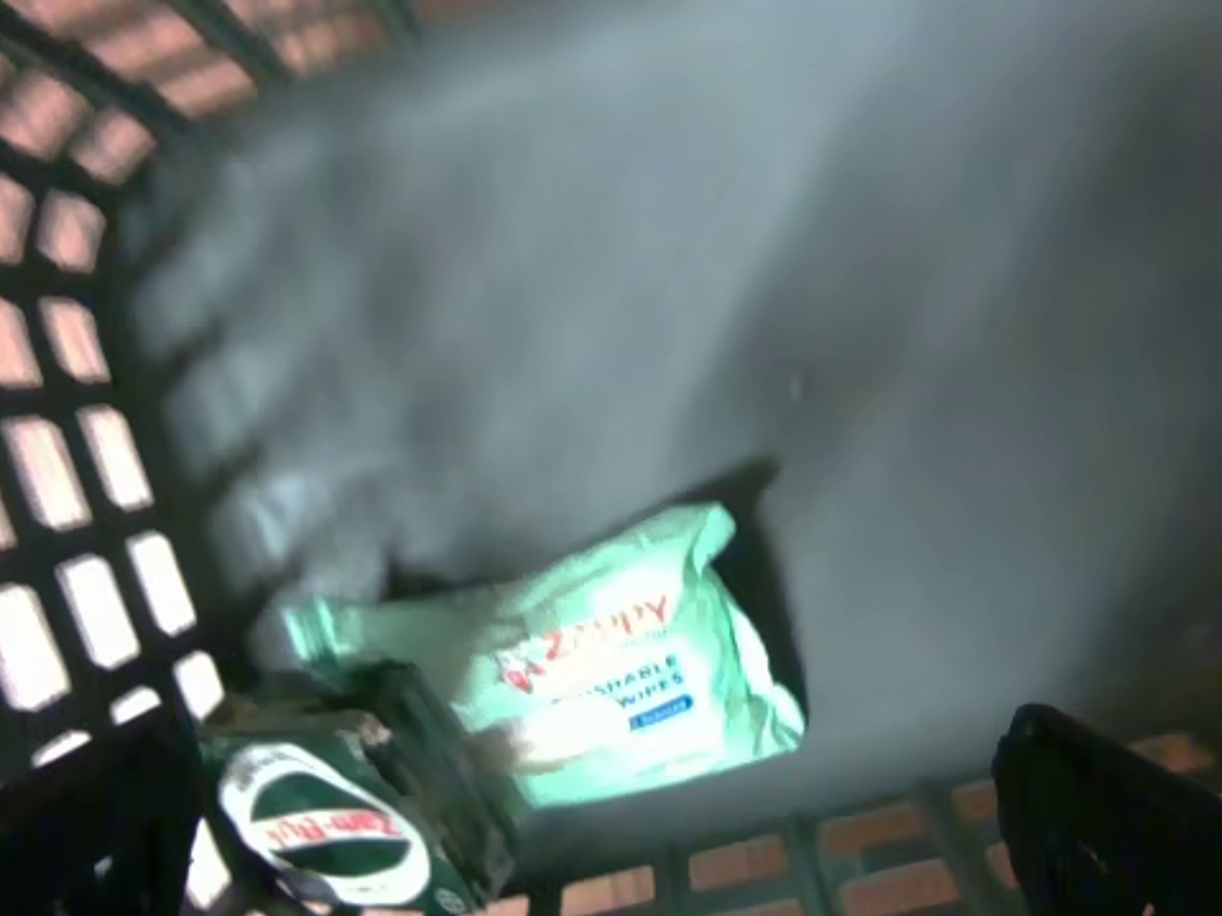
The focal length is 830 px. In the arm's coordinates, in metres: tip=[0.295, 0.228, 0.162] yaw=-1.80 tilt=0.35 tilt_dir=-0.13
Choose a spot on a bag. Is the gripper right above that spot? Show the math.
Bag: pixel (593, 662)
Going straight down, the gripper lands at: (602, 532)
Offset right in the image: about -0.001 m
Offset up in the image: about -0.027 m
Image right, in the arm's axes = (cos(yaw), sin(yaw)) = (cos(-1.80), sin(-1.80)) = (-0.227, -0.974)
Image up, in the arm's axes = (-sin(yaw), cos(yaw)) = (0.974, -0.227)
Move = offset right * image right + offset up * image up = -0.001 * (-0.227, -0.974) + (-0.027) * (0.974, -0.227) = (-0.026, 0.007) m
Goal = tip + move = (0.295, 0.228) + (-0.026, 0.007) = (0.269, 0.235) m
Distance to move = sqrt((-0.026)^2 + 0.007^2) = 0.027 m
Lined up (within 0.02 m)? 0.027 >= 0.02, so no
